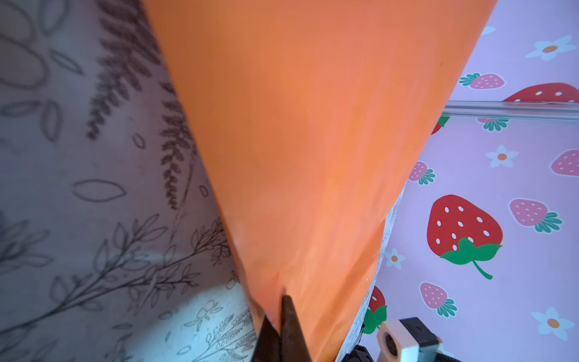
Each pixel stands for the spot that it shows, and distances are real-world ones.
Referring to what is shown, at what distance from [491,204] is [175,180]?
80.1 cm

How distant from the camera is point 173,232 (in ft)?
0.232

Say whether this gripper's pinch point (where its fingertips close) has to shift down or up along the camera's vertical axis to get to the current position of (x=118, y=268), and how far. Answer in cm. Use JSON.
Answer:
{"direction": "up", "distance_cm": 2.9}

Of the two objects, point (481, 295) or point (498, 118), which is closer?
point (481, 295)

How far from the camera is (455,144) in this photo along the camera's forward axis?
63.4 cm

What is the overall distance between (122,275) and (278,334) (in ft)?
0.173

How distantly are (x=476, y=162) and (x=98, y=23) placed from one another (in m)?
0.833

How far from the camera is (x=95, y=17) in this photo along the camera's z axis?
4.4cm

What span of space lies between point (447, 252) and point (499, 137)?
0.344 m

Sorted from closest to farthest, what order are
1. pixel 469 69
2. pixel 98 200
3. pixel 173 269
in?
pixel 98 200, pixel 173 269, pixel 469 69

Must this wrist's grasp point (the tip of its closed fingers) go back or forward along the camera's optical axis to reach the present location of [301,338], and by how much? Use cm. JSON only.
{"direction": "back", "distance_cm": 2.7}

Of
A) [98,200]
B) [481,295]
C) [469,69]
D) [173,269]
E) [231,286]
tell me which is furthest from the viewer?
[481,295]

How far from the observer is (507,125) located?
1.888 feet

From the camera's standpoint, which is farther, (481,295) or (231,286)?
(481,295)

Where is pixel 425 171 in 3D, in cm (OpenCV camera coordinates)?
(47.7, -5.8, 66.5)

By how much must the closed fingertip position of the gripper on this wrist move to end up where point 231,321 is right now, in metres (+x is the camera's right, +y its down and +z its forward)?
(-0.026, 0.015, 0.015)

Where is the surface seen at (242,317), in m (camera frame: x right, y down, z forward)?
(-0.022, 0.068, 0.116)

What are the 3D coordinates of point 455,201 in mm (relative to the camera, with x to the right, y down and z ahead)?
(529, 33, 609)

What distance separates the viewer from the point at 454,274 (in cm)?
58.3

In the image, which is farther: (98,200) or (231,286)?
(231,286)

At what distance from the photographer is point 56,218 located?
1.85 inches

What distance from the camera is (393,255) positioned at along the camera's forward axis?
0.676 metres

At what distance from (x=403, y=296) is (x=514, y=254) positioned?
0.294 m

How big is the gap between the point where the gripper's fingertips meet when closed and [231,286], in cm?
2.6

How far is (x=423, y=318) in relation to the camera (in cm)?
60.5

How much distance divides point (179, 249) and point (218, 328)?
54 mm

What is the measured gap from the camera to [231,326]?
4.32 inches
